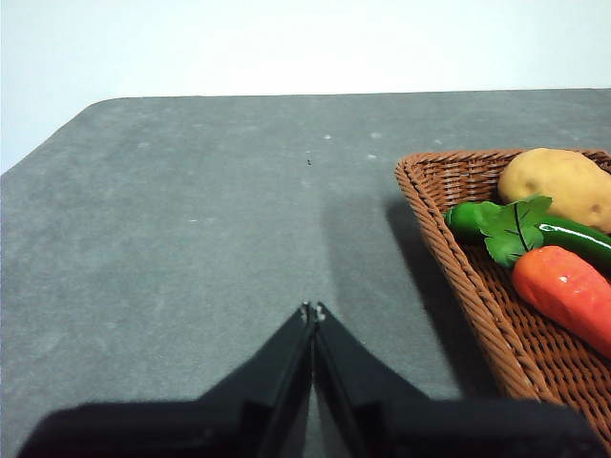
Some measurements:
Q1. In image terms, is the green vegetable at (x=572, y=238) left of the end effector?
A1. no

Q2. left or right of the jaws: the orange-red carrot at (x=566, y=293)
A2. right

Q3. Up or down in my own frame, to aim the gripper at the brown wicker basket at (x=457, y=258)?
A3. down

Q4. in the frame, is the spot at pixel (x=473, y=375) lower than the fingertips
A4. yes

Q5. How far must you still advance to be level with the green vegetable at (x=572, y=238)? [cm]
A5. 17.6 cm

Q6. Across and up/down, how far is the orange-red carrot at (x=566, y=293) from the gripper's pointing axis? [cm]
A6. right: 14.8 cm, then down: 5.2 cm

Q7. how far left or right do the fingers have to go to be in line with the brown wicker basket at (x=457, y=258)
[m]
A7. right: 0.083 m

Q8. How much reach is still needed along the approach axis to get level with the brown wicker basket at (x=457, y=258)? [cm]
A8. 11.3 cm

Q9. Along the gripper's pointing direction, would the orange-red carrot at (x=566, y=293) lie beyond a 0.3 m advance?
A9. no

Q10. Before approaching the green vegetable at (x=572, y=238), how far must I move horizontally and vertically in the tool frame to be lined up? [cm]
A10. right: 18.6 cm, then down: 4.4 cm

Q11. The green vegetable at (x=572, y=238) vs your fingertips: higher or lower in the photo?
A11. higher

